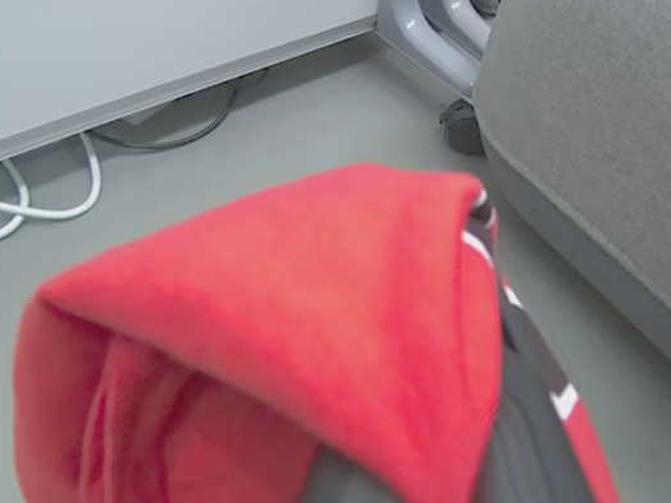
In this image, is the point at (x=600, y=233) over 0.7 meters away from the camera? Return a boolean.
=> False
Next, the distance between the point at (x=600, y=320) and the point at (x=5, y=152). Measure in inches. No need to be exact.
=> 21
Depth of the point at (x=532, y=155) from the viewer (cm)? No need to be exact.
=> 47
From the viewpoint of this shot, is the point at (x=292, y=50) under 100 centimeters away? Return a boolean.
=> True
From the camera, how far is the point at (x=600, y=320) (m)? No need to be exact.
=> 0.54
